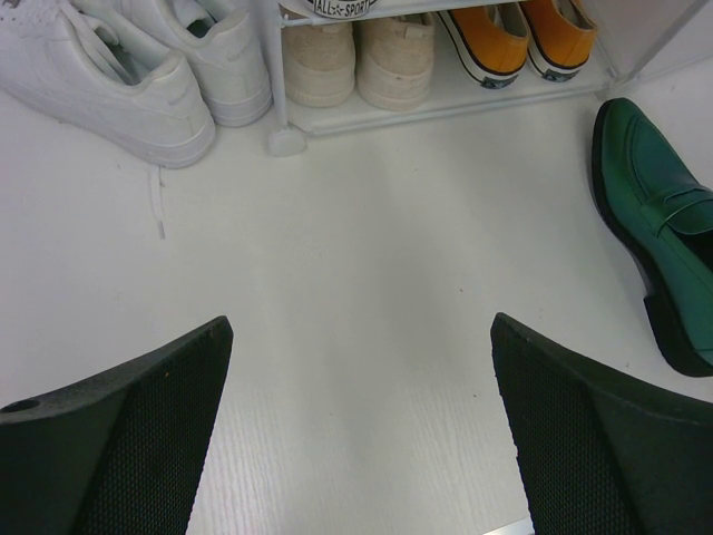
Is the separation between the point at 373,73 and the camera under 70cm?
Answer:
Yes
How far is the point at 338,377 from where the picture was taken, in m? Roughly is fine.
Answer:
0.39
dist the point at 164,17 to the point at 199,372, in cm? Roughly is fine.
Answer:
38
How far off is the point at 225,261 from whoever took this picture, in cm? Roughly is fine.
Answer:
41
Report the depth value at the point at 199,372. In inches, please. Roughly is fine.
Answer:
5
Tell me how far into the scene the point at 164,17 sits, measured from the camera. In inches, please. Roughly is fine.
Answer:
15
